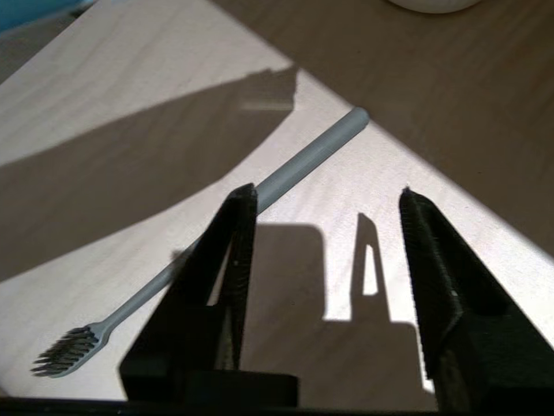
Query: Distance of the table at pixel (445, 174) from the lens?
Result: The camera is 17.7 cm from the table at pixel (445, 174).
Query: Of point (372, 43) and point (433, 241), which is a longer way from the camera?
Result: Point (372, 43) is further.
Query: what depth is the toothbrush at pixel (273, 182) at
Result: 17.8 cm.
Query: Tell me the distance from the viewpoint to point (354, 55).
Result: Roughly 19.5 cm.
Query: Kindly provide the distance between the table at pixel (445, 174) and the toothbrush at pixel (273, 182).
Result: approx 8.3 cm
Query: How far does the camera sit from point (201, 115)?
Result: Around 19.0 cm.
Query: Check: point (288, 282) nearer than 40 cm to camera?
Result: yes
